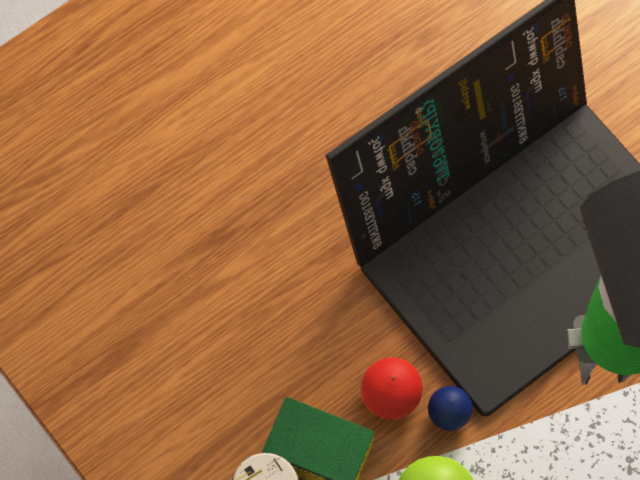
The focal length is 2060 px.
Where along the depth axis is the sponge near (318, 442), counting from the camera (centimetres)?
203
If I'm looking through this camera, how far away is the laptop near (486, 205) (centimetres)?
216
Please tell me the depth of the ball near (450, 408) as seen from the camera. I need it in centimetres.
204
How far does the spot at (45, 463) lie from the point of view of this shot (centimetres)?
298
